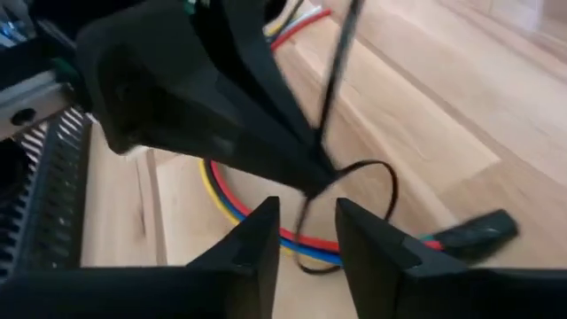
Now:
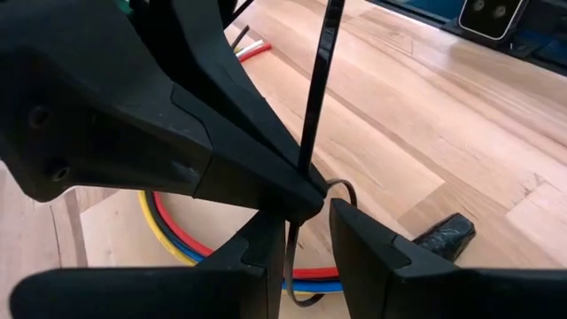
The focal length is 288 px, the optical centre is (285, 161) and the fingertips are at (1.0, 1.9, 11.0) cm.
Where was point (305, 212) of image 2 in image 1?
[316, 187]
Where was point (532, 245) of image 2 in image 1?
out of view
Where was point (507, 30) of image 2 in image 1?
out of view
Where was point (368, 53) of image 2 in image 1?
[437, 13]
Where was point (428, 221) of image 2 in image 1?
[472, 201]
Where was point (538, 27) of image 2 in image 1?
out of view
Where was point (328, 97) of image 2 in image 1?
[383, 64]
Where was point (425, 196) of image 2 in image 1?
[474, 173]
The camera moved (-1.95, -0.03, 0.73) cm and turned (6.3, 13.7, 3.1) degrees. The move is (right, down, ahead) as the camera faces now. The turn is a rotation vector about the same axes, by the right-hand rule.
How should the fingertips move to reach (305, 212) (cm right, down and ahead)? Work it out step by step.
In image 1: (316, 187)
Lens distortion: small
With the camera's turn undone = (316, 187) rotated by (-6.3, -13.7, -3.1) degrees = (249, 220)
Shift in x = 249 - 305 = -56 px
Pixels from centre = 249 - 285 = -36 px
Depth = (focal length · move right - pixels from centre · move ahead) / shift = (288 · (-1.95) - (-36) · 0.73) / (-56) = (-561.6 - (-26.28)) / (-56) = -535.32 / (-56) = 9.6 cm
Right of the camera = (x - centre x) · depth / focal length = (305 - 285) · 9.6 / 288 = 0.7 cm
Down from the camera = (y - centre y) · depth / focal length = (212 - 161) · 9.6 / 288 = 1.7 cm
From the fingertips = (right, down, depth) - fingertips = (0.7, 1.7, 9.6) - (1.0, 1.9, 11.0) = (-0.3, -0.2, -1.4) cm
Between the fingers? yes
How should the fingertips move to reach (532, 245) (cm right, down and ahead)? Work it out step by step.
In image 1: out of view, so can't triangulate
Estimated depth ≈ 15.0 cm
Right of the camera = (x - centre x) · depth / focal length = (532 - 285) · 15.0 / 288 = 12.9 cm
Down from the camera = (y - centre y) · depth / focal length = (245 - 161) · 15.0 / 288 = 4.4 cm
From the fingertips = (right, down, depth) - fingertips = (12.9, 4.4, 15.0) - (1.0, 1.9, 11.0) = (11.9, 2.5, 4.0) cm
Between the fingers? no
